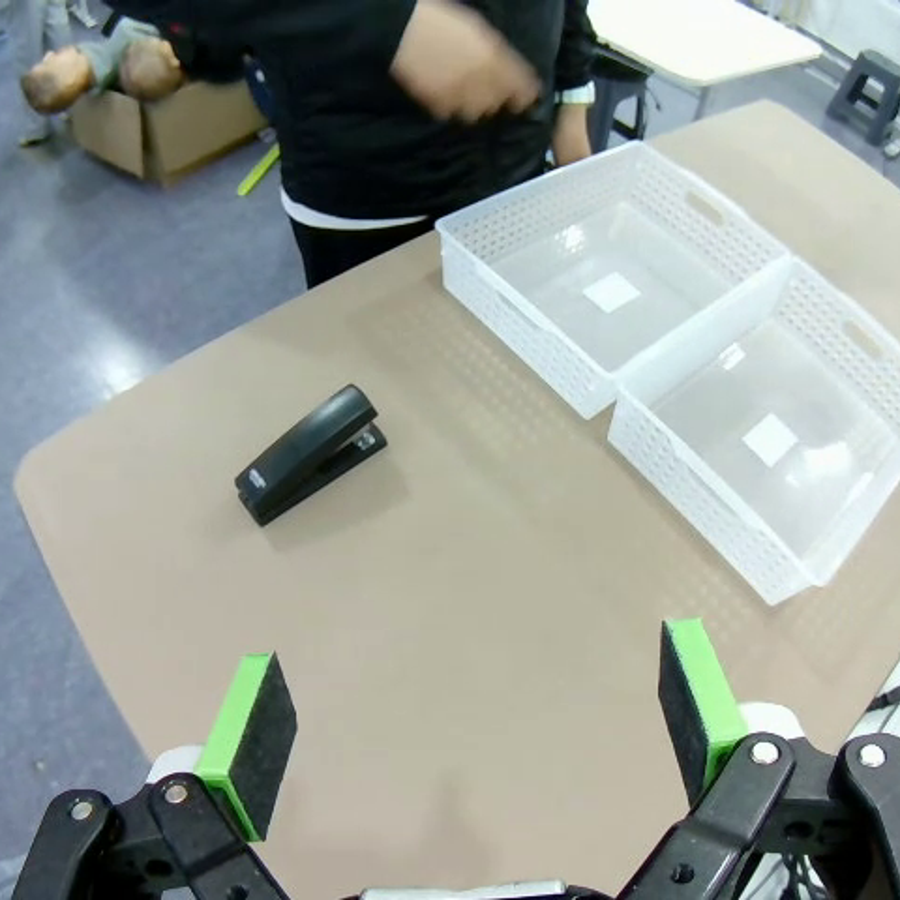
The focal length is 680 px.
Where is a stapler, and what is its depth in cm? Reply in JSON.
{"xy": [310, 456], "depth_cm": 47.5}
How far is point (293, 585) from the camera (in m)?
0.47
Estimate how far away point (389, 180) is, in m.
0.72
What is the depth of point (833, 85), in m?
2.96
